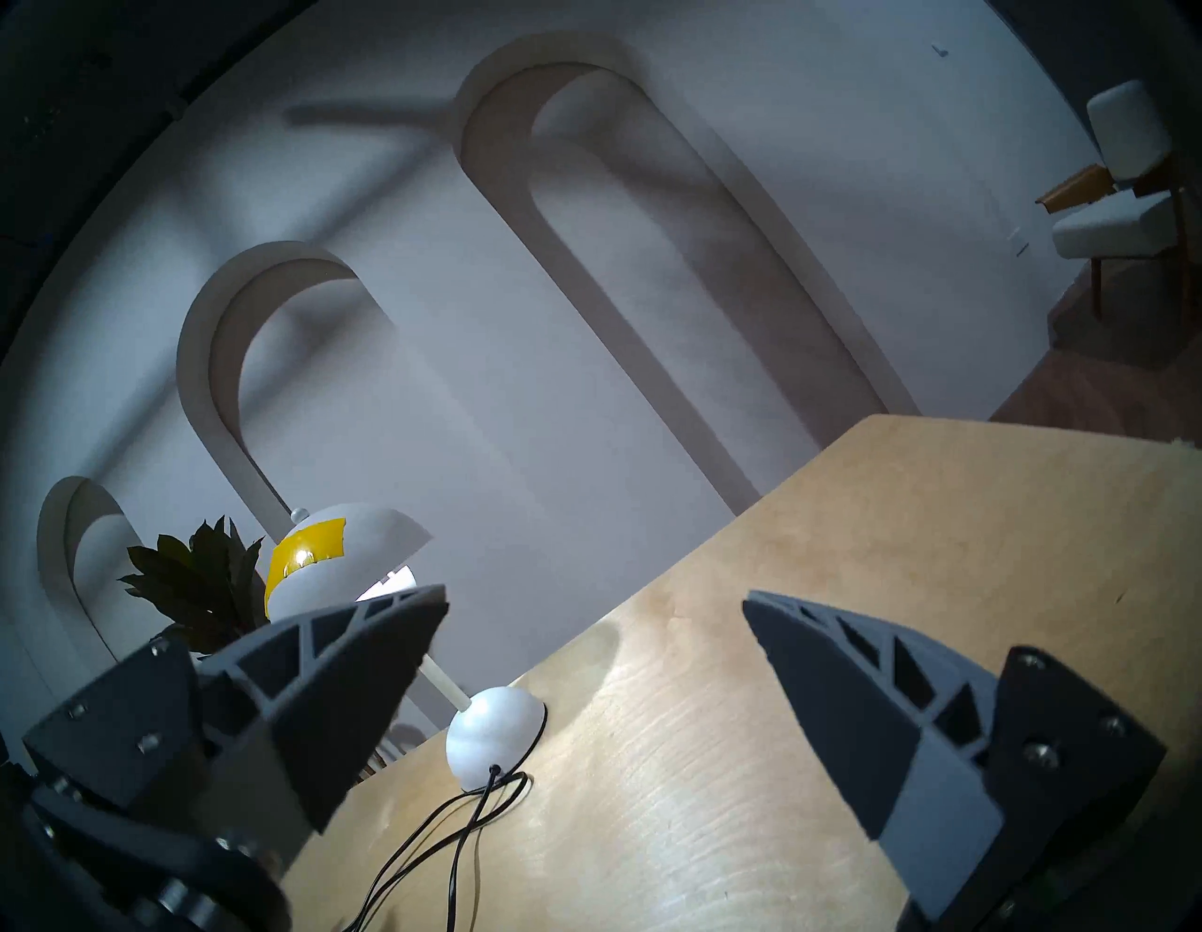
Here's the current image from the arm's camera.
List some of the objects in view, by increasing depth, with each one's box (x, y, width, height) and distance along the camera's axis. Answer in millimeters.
1. white desk lamp: [265, 504, 282, 286]; 376 mm
2. green leafy plant: [120, 516, 148, 138]; 1241 mm

